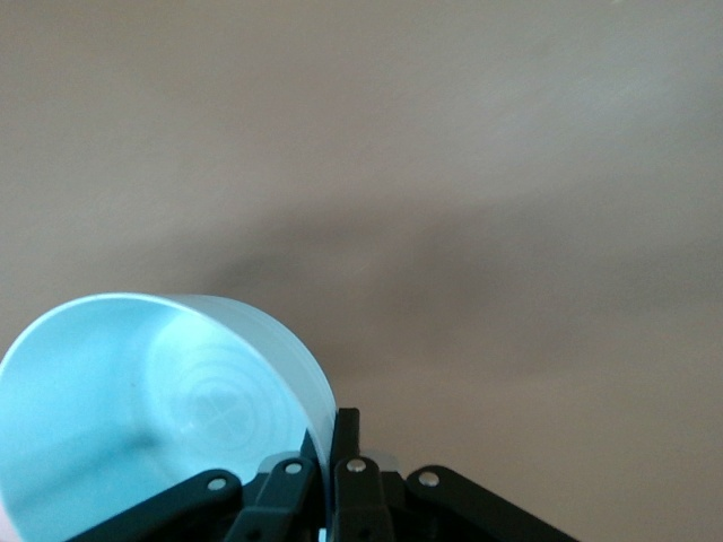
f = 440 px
Estimate the distance that separates the blue bowl at (148, 419) and point (522, 523). 16.2 cm
What's the camera depth reading for the blue bowl at (148, 419)? 19.1 cm
Note to self: check how much farther point (590, 317) is from the camera than point (307, 388). 12.5 cm
